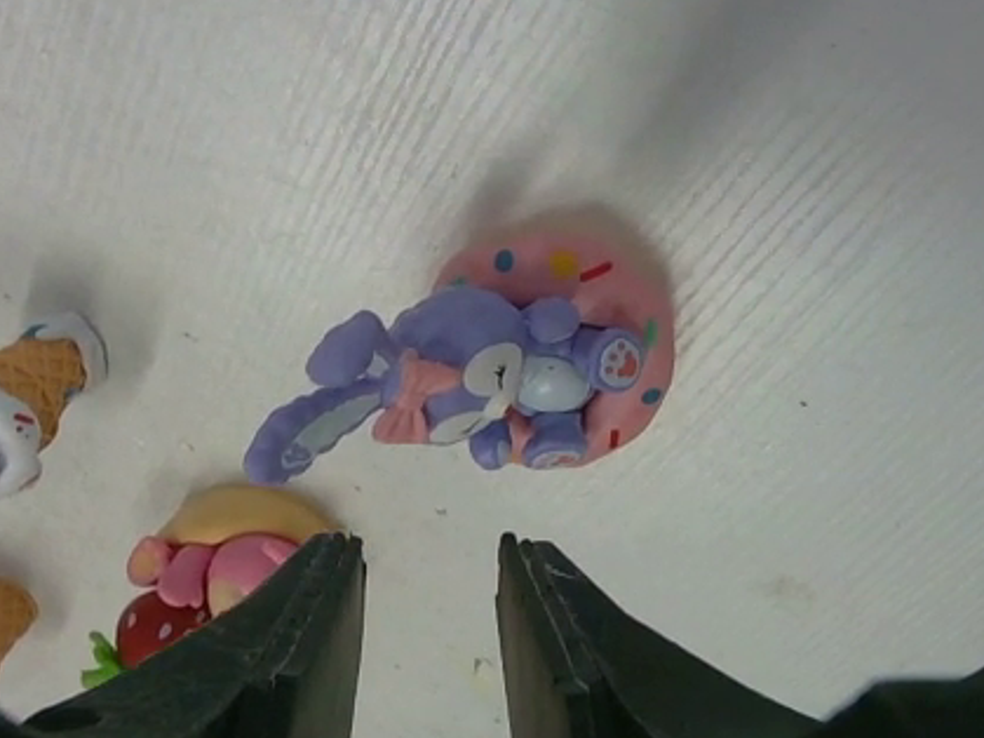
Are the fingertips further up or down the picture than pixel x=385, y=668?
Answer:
up
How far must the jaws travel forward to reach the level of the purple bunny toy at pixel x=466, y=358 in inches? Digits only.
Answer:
1.8
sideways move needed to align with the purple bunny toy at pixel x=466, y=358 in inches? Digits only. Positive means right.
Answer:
0.4
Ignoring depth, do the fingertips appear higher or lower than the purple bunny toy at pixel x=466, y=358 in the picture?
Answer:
lower
